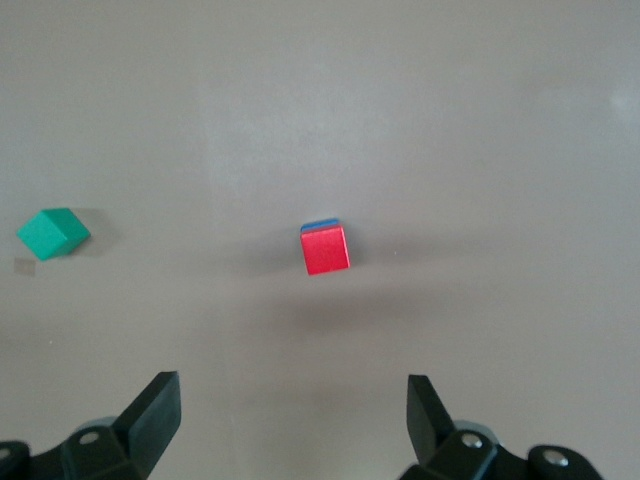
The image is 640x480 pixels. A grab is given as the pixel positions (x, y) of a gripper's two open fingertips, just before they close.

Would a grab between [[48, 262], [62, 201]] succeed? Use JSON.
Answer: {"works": true}

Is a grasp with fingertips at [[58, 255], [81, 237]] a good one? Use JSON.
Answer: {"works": false, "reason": "too_narrow"}

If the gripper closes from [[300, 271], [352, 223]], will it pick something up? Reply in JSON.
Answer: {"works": true}

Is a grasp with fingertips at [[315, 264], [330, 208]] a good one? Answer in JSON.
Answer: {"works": false, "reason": "finger_hits_object"}

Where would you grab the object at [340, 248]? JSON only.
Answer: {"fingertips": [[297, 253], [354, 241]]}

